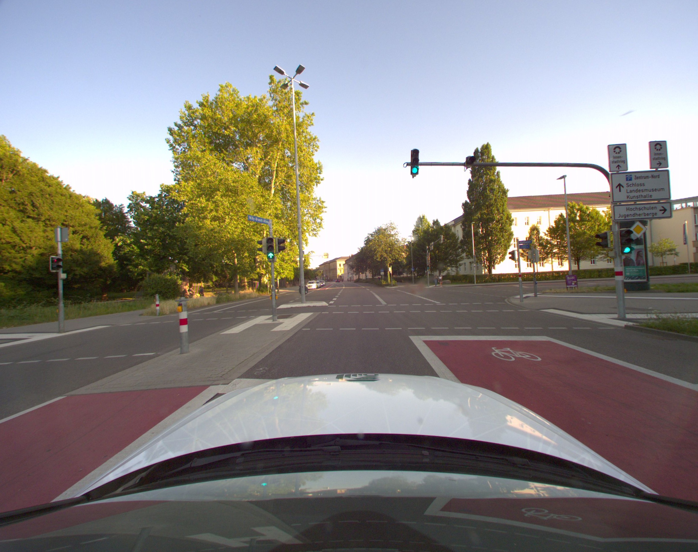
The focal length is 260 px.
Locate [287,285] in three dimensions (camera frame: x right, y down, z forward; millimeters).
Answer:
(-16916, 2784, 66366)

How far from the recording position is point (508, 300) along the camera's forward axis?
1594 cm

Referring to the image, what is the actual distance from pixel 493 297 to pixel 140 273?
48.6 meters

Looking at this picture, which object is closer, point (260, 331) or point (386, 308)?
point (260, 331)

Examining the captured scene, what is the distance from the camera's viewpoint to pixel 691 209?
44951 mm

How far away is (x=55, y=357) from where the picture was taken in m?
6.44

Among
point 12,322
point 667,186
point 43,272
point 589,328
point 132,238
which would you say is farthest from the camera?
point 132,238

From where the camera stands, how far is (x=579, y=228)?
4035cm

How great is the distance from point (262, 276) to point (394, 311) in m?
29.6

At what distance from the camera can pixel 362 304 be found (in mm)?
15856

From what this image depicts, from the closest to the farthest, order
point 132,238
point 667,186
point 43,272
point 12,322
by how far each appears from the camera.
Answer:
point 667,186, point 12,322, point 43,272, point 132,238

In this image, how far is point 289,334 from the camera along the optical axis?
293 inches

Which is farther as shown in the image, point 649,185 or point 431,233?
point 431,233

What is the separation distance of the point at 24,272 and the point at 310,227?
29251 mm

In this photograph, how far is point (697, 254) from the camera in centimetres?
4111

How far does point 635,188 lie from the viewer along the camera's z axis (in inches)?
343

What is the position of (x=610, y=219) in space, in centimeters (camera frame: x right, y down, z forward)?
(863, -183, 879)

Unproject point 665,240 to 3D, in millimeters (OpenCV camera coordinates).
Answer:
(48511, -5174, 40729)

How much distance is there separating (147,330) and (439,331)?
10.8 metres

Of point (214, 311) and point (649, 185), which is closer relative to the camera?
point (649, 185)

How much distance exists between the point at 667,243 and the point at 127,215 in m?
99.3

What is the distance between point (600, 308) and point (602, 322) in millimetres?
3195

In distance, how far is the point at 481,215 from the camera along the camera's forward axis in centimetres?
3895
